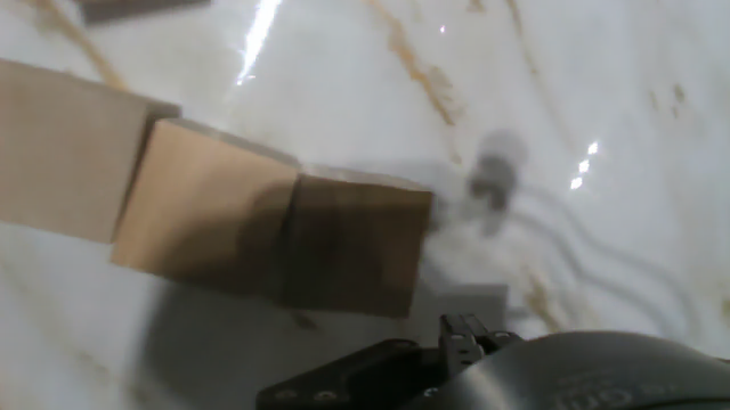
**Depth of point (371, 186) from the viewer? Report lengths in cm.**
21.7 cm from the camera.

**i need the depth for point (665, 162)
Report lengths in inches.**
12.1 in or so.

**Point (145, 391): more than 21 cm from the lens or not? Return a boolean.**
true

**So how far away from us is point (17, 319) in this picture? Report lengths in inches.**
Roughly 10.1 in.

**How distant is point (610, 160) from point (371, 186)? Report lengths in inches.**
It's about 6.4 in.

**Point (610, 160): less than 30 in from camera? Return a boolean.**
true

